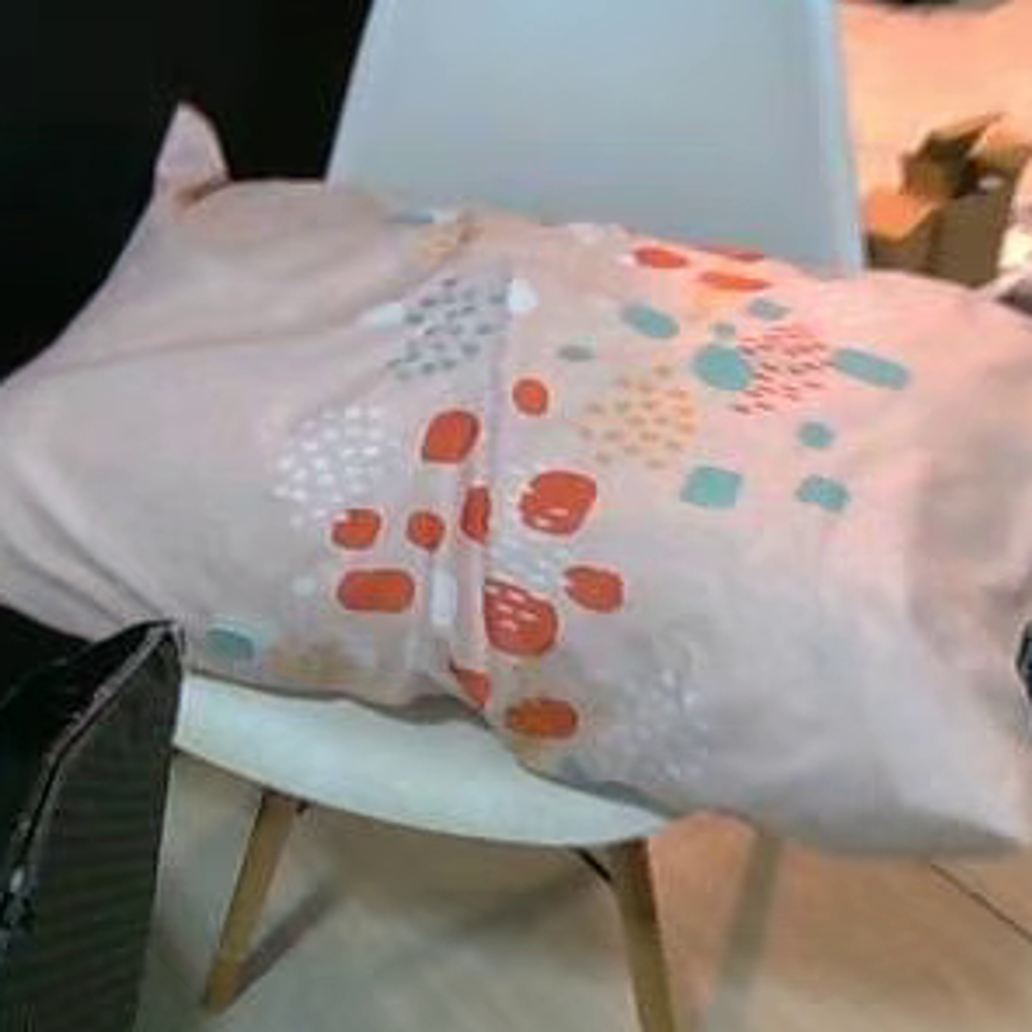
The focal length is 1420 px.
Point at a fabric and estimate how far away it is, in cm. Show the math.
Location: (719, 517)
Edges: (41, 358), (1030, 600)
Size in pixels = sqrt((1030 - 41)^2 + (600 - 358)^2) = 1018 px
Actual size: about 49.9 cm
Distance from the camera = focal length * actual size / size in pixels = 1420 * 49.9 / 1018 = 69.6 cm
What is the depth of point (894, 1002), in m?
1.05
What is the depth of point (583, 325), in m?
0.71
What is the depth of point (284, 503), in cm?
68.7
